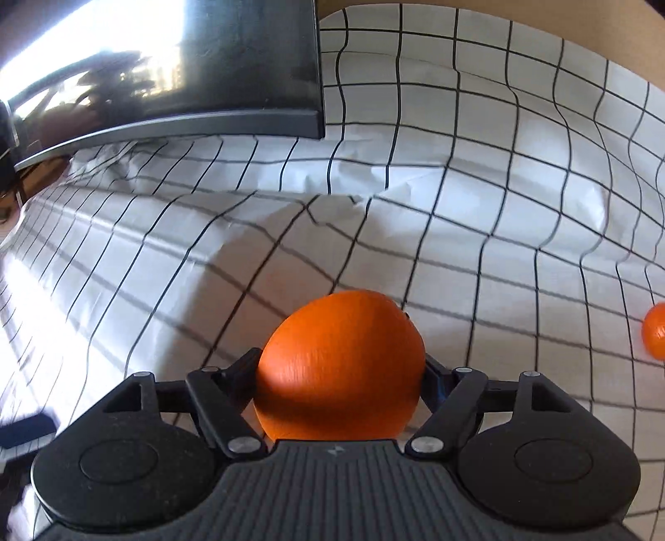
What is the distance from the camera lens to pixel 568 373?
0.151 meters

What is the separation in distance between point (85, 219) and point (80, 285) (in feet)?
0.263

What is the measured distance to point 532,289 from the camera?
0.192m

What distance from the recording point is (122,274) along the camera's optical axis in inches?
7.08

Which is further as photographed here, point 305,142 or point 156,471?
point 305,142

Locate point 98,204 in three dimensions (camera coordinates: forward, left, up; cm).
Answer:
(22.5, 22.5, 7.0)

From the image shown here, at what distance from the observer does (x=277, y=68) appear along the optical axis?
0.460 ft

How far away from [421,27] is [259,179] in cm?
20.5

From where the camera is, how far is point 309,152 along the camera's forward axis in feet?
0.831

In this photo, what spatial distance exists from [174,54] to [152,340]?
7.46 inches

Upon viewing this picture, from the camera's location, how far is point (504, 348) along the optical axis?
170mm

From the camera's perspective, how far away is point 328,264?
210mm

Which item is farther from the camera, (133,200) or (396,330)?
(133,200)

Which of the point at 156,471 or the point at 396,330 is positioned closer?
the point at 156,471

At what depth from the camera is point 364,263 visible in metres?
0.219

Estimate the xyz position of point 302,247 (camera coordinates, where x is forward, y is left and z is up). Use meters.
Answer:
(0.204, 0.021, 0.021)

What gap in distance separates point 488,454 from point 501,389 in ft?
0.111

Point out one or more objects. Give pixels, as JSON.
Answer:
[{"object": "small orange", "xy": [656, 331]}]
